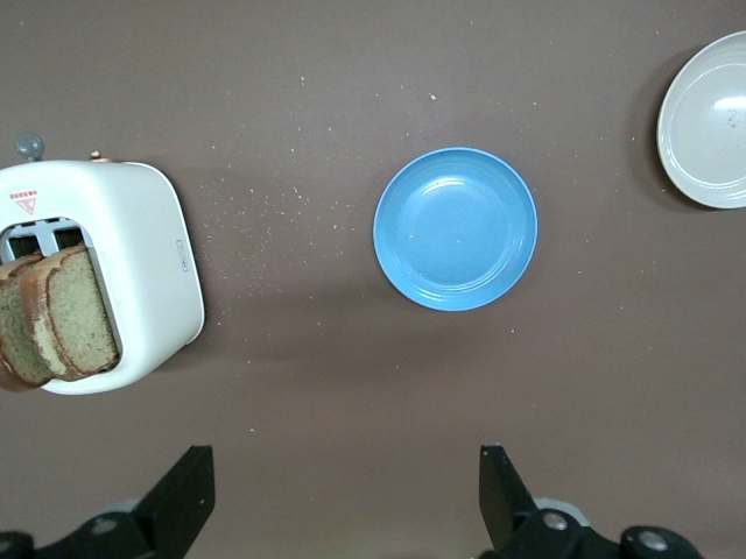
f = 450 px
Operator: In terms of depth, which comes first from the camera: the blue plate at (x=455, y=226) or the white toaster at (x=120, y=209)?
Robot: Out of the blue plate at (x=455, y=226) and the white toaster at (x=120, y=209), closest to the camera is the white toaster.
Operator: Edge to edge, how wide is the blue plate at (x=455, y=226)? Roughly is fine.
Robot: The physical width of the blue plate at (x=455, y=226) comes out to 0.20m.
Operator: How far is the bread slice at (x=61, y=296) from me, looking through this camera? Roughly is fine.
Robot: From the lens, the bread slice at (x=61, y=296) is about 0.36m away.
